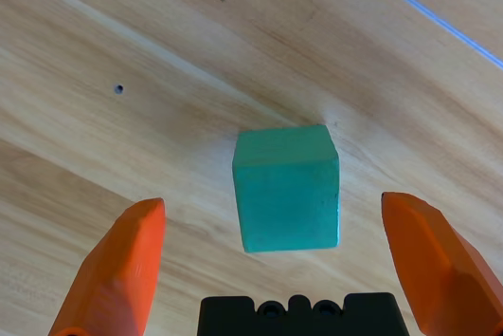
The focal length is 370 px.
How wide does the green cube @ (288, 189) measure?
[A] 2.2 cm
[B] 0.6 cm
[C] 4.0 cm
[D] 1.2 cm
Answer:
C
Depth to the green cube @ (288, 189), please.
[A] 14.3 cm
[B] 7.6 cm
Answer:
A
